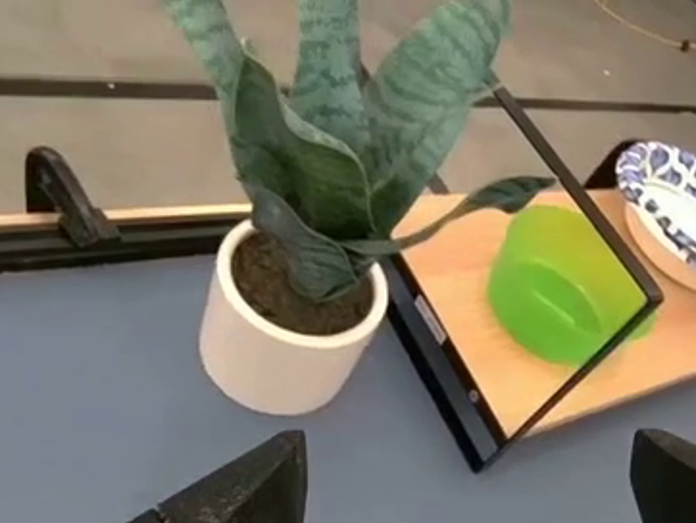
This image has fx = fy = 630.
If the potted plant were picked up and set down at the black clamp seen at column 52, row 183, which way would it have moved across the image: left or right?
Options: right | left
left
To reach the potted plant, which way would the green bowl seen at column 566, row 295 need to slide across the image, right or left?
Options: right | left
left
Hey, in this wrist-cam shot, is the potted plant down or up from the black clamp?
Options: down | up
down
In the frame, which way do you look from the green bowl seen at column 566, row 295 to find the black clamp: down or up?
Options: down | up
up
